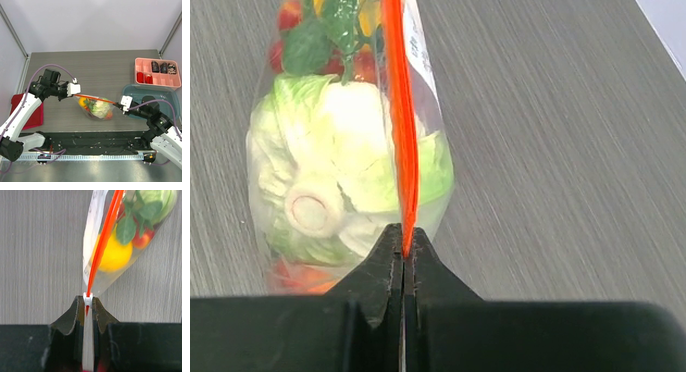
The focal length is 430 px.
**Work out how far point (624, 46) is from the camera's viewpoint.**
62.4 cm

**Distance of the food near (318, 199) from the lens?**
20.9 cm

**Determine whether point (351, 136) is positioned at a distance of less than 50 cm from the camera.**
yes

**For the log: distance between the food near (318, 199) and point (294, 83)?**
6.0 cm

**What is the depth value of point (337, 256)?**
22.2 cm

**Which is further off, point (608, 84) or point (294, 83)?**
point (608, 84)

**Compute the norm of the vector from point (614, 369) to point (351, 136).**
18.4 cm

